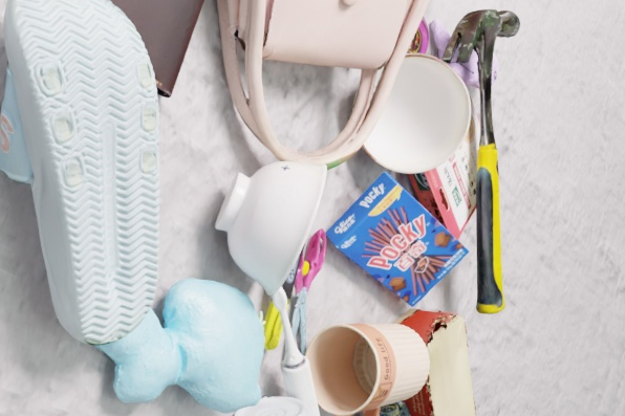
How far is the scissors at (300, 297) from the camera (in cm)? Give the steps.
Edge pixels: (321, 229), (297, 348)
Physical span across the view ≈ 11.3 cm
Apparent span = √((321 − 297)² + (348 − 229)²) = 121 px
Focal length ≈ 960 px
Distance from the camera = focal length × physical span / apparent span = 960 × 11.3 / 121 = 89.7 cm
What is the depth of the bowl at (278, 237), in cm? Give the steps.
Edge pixels: (321, 164), (261, 286)
Physical span across the view ≈ 11.2 cm
Apparent span = √((321 − 261)² + (286 − 164)²) = 136 px
Distance from the camera = focal length × physical span / apparent span = 960 × 11.2 / 136 = 79.1 cm
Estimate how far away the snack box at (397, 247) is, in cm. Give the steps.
Edge pixels: (352, 203), (436, 284)
Physical span across the view ≈ 11.7 cm
Apparent span = √((436 − 352)² + (284 − 203)²) = 117 px
Distance from the camera = focal length × physical span / apparent span = 960 × 11.7 / 117 = 96.0 cm
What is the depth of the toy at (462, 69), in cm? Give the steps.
Edge pixels: (426, 24), (479, 75)
Physical span across the view ≈ 8.1 cm
Apparent span = √((479 − 426)² + (75 − 24)²) = 74 px
Distance from the camera = focal length × physical span / apparent span = 960 × 8.1 / 74 = 105.1 cm
